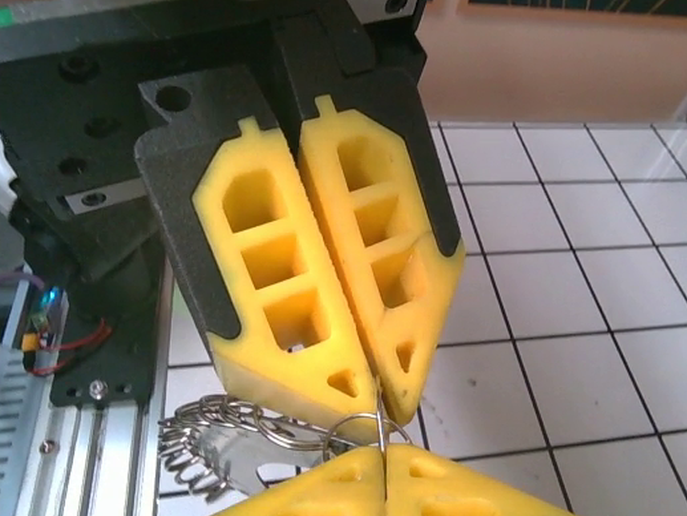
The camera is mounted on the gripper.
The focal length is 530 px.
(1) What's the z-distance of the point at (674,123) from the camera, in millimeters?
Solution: 701 millimeters.
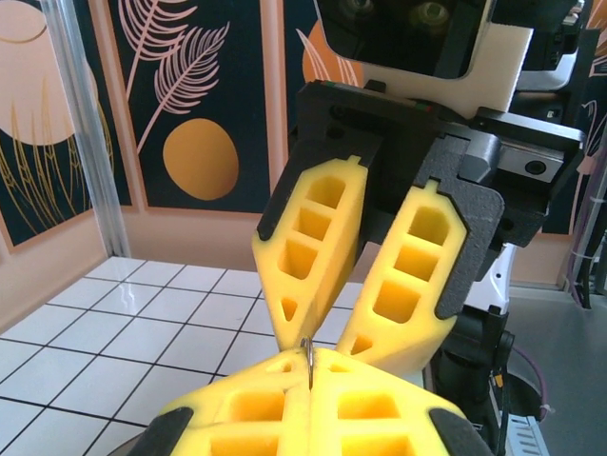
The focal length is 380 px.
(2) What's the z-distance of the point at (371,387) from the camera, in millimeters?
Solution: 71 millimeters.
